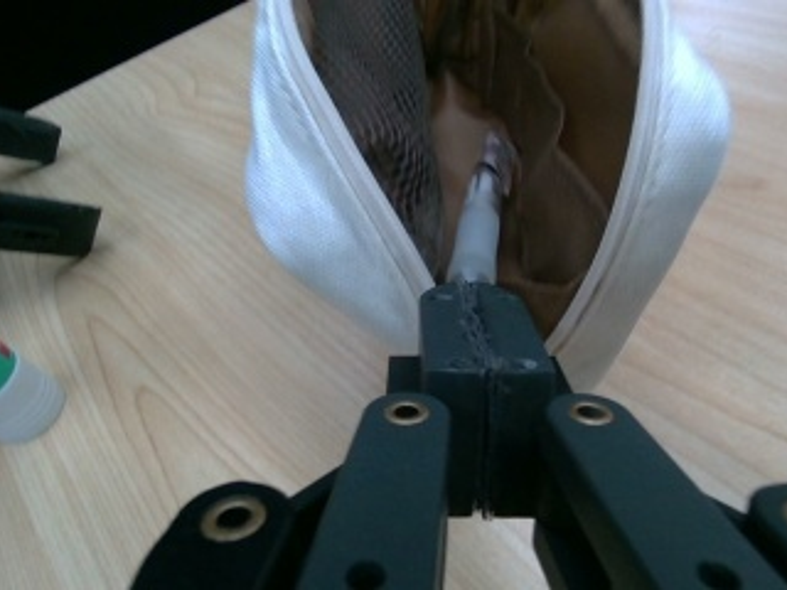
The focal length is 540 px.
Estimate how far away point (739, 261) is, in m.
0.19
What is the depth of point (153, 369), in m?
0.20
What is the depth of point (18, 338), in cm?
21.9
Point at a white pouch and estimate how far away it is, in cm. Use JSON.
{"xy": [345, 178], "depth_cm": 9.9}
